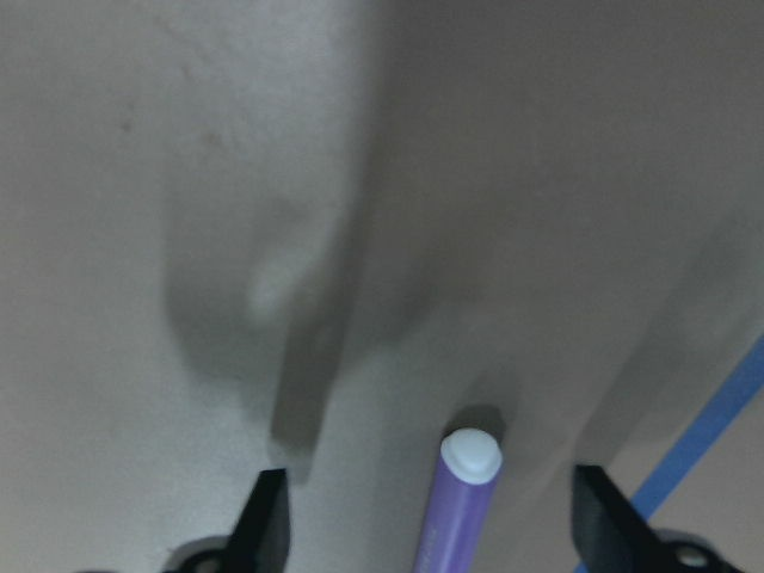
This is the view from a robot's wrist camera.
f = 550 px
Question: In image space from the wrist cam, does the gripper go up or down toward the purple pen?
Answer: up

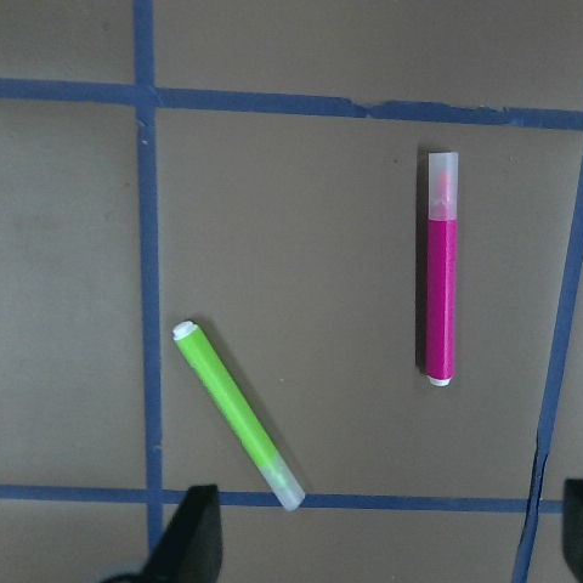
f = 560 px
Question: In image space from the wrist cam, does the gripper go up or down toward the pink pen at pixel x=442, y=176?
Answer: up

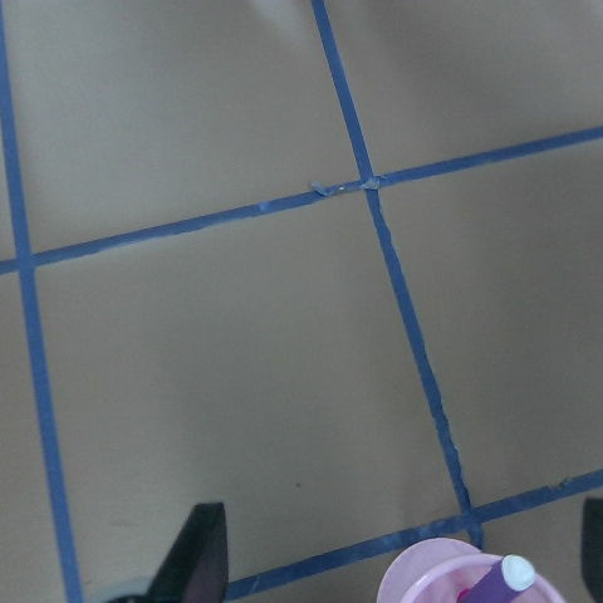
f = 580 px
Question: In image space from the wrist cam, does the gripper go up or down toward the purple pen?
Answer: down

